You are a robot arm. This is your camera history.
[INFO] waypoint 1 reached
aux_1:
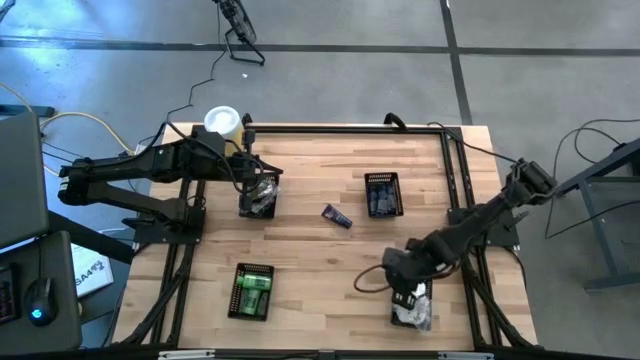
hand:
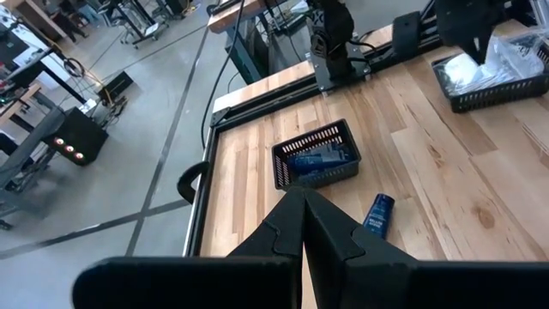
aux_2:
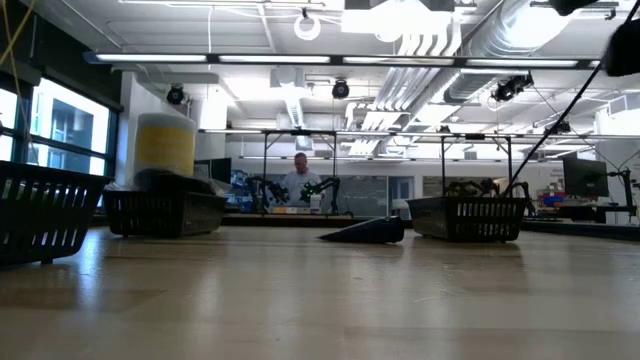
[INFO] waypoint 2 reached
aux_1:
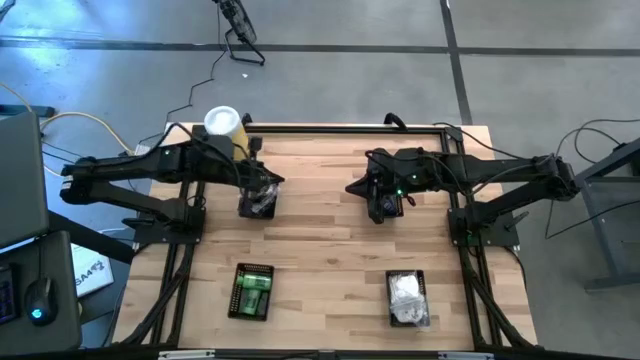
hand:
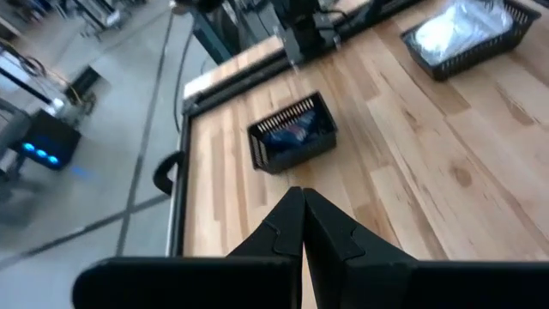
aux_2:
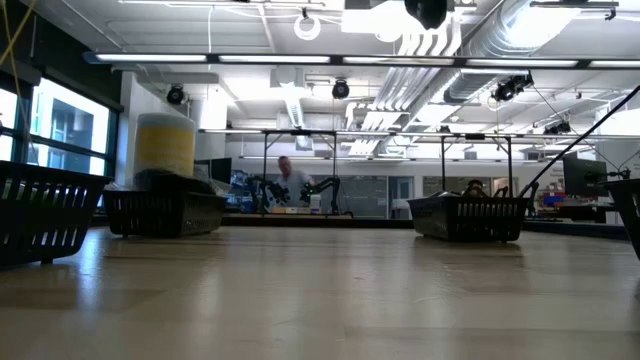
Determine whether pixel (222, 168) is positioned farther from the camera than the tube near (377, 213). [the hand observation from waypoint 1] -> yes
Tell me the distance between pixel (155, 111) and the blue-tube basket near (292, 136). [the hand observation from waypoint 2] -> 2.79m
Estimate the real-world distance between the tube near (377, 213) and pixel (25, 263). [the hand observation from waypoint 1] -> 3.28m
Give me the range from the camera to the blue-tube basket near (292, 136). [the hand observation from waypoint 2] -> 0.48m
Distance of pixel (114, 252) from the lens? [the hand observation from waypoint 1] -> 2.04m
